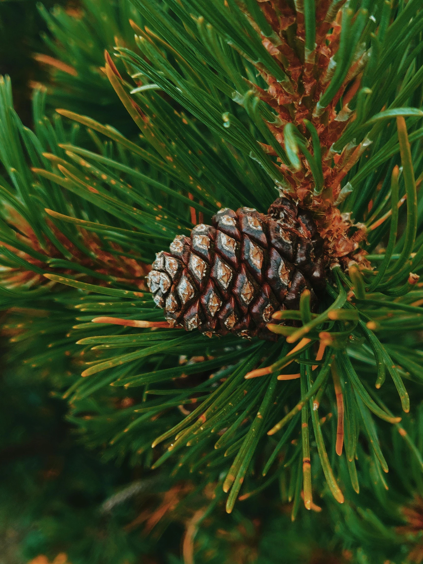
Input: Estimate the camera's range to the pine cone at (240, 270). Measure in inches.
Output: around 4.9 inches
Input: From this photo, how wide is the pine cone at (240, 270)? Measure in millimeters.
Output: around 32 millimeters
